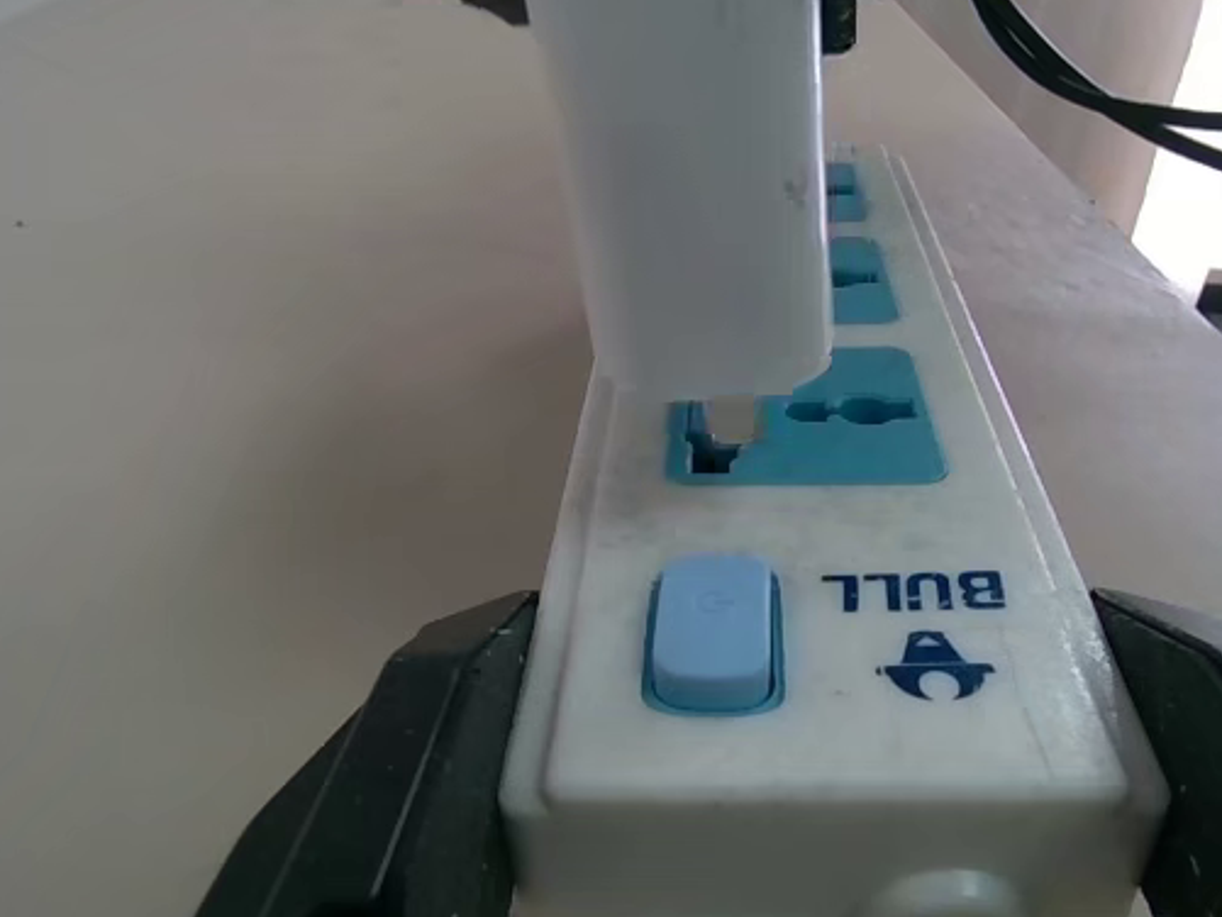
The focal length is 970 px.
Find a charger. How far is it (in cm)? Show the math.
Position in the image: (681, 176)
Edges: (569, 185), (822, 176)
Size in the image = √((822 − 569)² + (185 − 176)²) = 253 px
Physical size ≈ 2.1 cm
Depth = focal length × physical size ÷ size in the image = 970 × 2.1 ÷ 253 = 8.1 cm
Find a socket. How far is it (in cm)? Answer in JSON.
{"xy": [808, 430], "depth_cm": 12.1}
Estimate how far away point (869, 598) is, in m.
0.096
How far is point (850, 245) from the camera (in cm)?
16.9
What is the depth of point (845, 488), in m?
0.111
